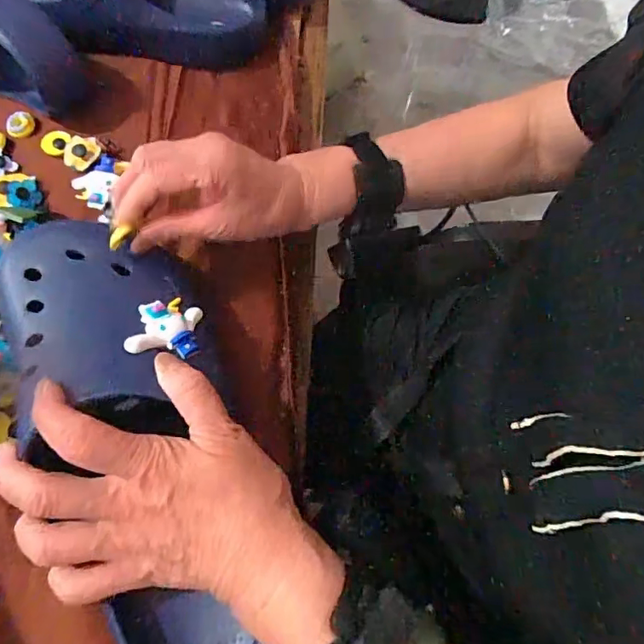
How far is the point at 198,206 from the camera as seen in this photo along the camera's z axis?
0.327 metres

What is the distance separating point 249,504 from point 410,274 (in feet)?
0.678

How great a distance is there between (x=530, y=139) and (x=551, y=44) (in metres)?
1.149

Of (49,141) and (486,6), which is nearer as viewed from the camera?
(49,141)

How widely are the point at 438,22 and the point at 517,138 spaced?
1.133m

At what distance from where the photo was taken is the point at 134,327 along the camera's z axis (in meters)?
0.338

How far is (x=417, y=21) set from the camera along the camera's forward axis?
126.8 cm

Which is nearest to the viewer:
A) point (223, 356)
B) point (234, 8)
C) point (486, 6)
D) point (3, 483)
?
point (3, 483)

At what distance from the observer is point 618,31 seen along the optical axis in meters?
1.260

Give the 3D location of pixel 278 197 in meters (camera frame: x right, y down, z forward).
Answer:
(-0.029, -0.084, 0.331)

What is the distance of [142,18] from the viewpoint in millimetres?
434

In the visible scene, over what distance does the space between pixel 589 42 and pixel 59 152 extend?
1366 millimetres

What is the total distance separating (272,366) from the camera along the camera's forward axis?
1.261 ft

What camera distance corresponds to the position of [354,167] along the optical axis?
355 mm

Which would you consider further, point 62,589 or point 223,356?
point 223,356

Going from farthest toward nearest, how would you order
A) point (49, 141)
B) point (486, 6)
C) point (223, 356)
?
point (486, 6), point (49, 141), point (223, 356)

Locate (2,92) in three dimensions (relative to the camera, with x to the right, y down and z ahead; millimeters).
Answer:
(-286, -207, 429)

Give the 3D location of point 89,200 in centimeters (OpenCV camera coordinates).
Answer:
(-18.9, -10.1, 40.5)

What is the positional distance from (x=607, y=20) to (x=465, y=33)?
346mm

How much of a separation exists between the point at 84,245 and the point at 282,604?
0.777ft

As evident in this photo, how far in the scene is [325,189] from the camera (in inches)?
13.98

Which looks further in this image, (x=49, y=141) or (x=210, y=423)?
(x=49, y=141)

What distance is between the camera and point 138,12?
430 mm
